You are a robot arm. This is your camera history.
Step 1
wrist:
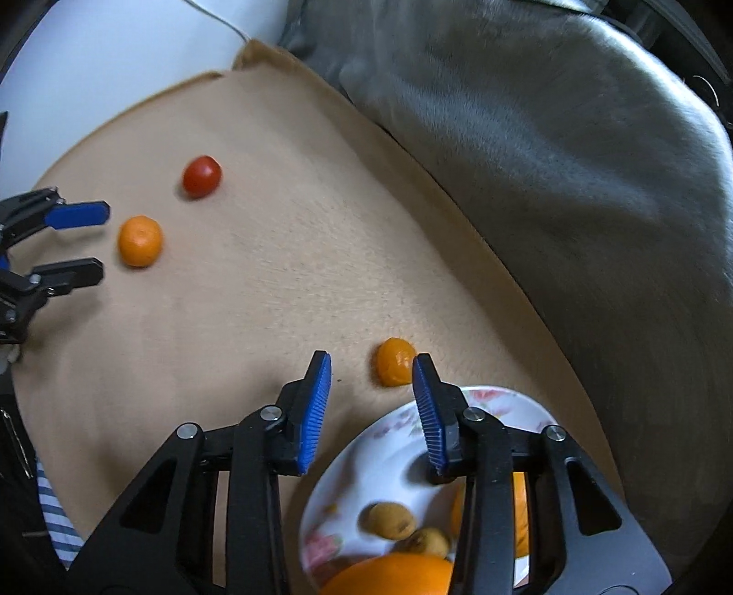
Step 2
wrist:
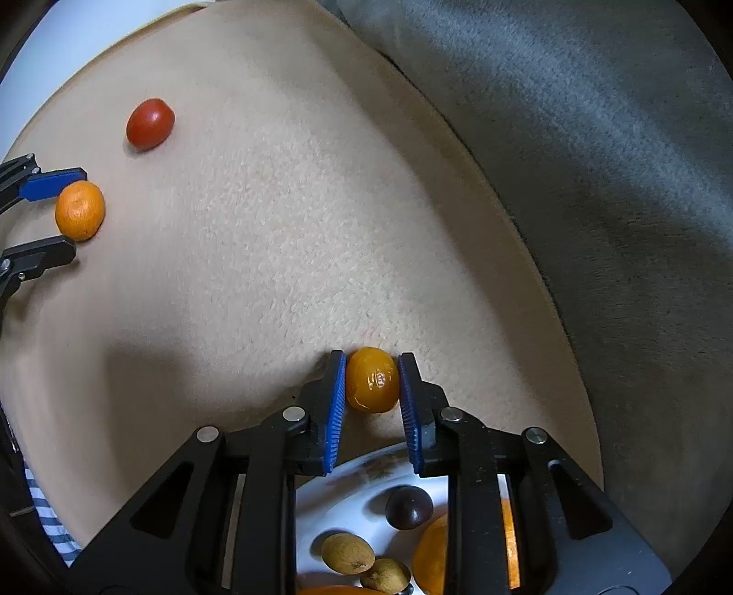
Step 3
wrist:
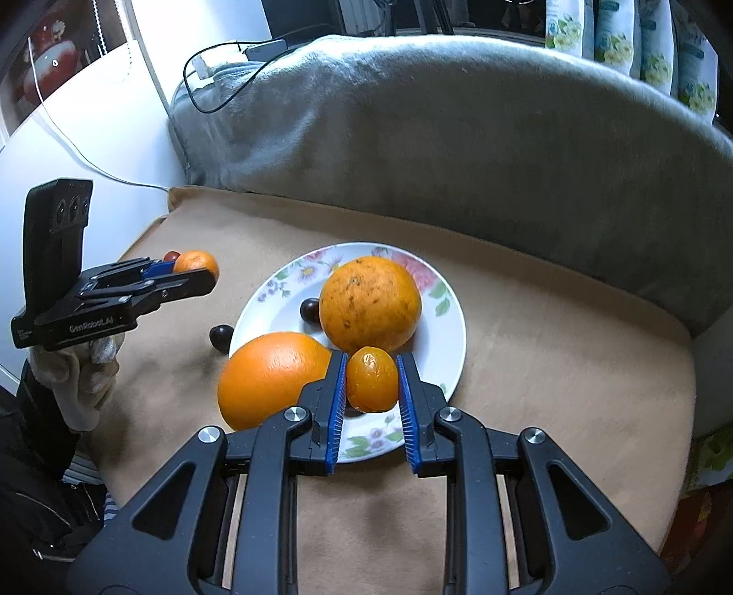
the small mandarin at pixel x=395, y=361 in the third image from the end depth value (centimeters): 15
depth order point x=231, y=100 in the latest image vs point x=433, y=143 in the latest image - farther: point x=231, y=100 in the latest image
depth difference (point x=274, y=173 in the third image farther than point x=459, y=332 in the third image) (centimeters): 11
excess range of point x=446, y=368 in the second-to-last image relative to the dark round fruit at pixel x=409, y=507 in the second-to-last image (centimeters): 4
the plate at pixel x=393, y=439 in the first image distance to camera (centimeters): 13
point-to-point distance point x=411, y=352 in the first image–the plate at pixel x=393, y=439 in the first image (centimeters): 5
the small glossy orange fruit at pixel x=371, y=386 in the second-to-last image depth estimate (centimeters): 11
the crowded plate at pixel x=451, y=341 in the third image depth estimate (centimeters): 18
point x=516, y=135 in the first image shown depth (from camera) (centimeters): 12
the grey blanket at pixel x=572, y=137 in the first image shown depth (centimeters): 10
